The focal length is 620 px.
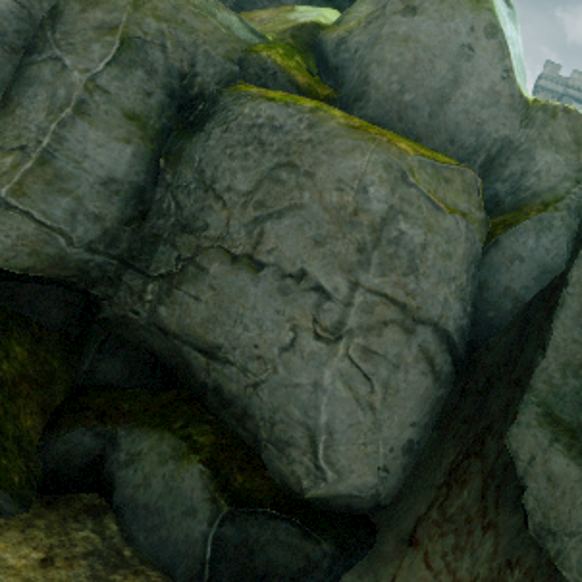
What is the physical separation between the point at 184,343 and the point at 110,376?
1510mm

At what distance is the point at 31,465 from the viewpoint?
826 centimetres

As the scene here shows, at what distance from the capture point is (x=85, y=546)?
25.3 feet

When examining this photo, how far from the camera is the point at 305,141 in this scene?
25.1 ft

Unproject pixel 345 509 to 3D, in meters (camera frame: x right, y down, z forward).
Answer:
(0.75, 2.77, 8.06)

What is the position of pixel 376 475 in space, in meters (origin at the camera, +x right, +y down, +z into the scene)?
(1.12, 2.29, 7.83)

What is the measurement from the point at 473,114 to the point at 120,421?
6499mm

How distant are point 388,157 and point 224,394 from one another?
3.69 metres

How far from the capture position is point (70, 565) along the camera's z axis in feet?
24.0

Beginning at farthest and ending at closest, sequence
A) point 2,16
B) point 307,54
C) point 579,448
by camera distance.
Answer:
point 307,54
point 2,16
point 579,448

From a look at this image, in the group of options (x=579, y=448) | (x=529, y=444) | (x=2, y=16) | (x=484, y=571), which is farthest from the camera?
(x=2, y=16)

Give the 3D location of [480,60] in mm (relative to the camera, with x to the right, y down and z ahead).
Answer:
(2787, -3370, 8527)

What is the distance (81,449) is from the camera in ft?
28.1

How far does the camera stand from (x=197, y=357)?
27.6 ft

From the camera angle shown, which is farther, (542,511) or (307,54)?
(307,54)

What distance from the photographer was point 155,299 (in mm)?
8589

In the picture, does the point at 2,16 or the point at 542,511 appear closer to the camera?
the point at 542,511

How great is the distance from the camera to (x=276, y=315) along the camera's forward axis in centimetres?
766

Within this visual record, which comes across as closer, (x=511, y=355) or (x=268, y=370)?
(x=268, y=370)

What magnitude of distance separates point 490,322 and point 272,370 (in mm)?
3210

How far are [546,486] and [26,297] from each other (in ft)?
23.4

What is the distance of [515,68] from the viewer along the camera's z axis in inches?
349

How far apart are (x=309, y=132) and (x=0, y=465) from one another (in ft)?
17.7
